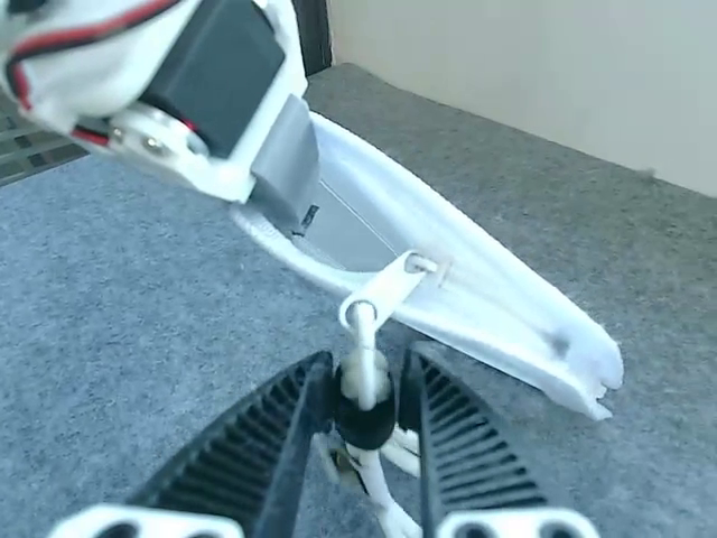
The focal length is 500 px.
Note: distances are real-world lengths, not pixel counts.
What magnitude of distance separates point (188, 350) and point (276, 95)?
9.50 inches

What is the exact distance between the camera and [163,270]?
387mm

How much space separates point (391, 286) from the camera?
113 millimetres

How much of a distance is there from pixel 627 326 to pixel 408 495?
0.177 m

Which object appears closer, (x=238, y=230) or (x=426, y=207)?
(x=426, y=207)

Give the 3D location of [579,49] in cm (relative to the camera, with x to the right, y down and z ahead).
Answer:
(18.4, -19.5, 45.0)

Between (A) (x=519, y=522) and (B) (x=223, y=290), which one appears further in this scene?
(B) (x=223, y=290)

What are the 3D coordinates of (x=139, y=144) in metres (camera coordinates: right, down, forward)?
(-0.047, -0.025, 0.102)

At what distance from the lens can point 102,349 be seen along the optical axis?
0.329 meters

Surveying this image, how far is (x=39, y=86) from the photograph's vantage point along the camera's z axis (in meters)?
0.092

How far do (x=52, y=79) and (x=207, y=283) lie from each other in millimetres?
292

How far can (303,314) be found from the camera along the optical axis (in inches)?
13.47

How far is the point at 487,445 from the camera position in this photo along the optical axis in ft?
0.307

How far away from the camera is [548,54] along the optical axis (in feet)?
1.549

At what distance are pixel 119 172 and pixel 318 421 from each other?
480 millimetres

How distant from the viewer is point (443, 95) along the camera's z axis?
0.588 meters

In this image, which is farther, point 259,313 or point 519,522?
point 259,313
